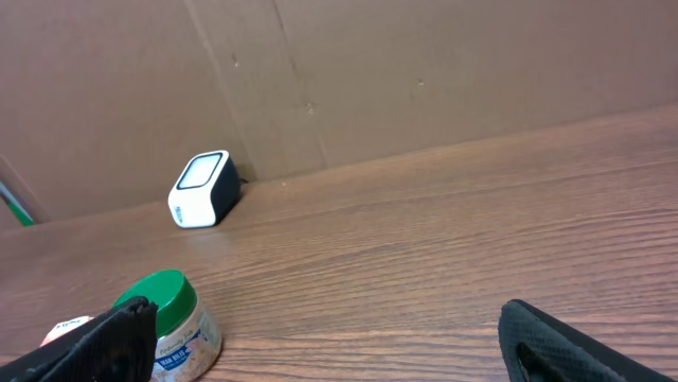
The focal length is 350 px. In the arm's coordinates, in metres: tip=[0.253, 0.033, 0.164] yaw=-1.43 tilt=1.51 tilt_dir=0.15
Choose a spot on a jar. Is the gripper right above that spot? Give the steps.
Jar: pixel (186, 329)
Spot straight below the gripper: below the picture
Offset right in the picture ≈ -0.165 m
Offset up in the picture ≈ 0.130 m
Picture right, in the arm's axes = (cos(yaw), sin(yaw)) = (cos(-1.43), sin(-1.43)) = (0.140, -0.990)
Picture up, in the arm's axes = (-sin(yaw), cos(yaw)) = (0.990, 0.140)
Move = offset right * picture right + offset up * picture up = -0.165 * (0.140, -0.990) + 0.130 * (0.990, 0.140) = (0.106, 0.182) m
Goal = tip + move = (0.253, 0.033) + (0.106, 0.182) = (0.359, 0.215) m
Length of the move = sqrt(0.106^2 + 0.182^2) = 0.211 m
Lined up (within 0.02 m)? 0.211 >= 0.02, so no
